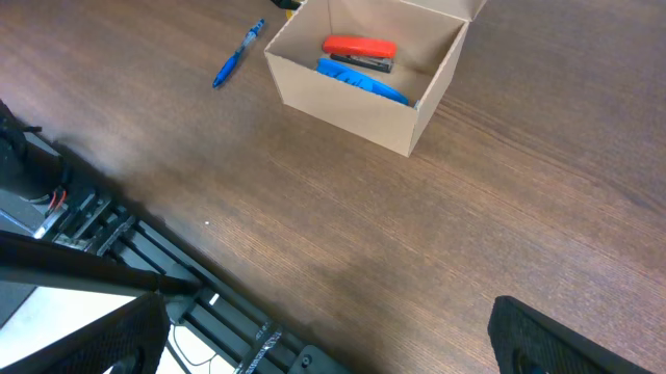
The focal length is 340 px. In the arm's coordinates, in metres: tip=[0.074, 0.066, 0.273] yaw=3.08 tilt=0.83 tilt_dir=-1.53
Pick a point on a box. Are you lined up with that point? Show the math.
Box: pixel (424, 25)
Spot straight below the gripper: (359, 322)
Error right in the image ≈ 0.088 m
Error up in the image ≈ 0.335 m
Image right, in the arm's axes = (cos(yaw), sin(yaw)) = (cos(3.08), sin(3.08)) = (-0.998, 0.062)
Image up, in the arm's axes = (-sin(yaw), cos(yaw)) = (-0.062, -0.998)
Move = error right × image right + error up × image up = 0.088 × (-0.998, 0.062) + 0.335 × (-0.062, -0.998) = (-0.109, -0.329) m
New position = tip + move = (0.074, 0.066) + (-0.109, -0.329) = (-0.035, -0.263) m
Length of the move = √((-0.109)² + (-0.329)²) = 0.347 m
Lined up (within 0.02 m)? 0.347 ≥ 0.02, so no
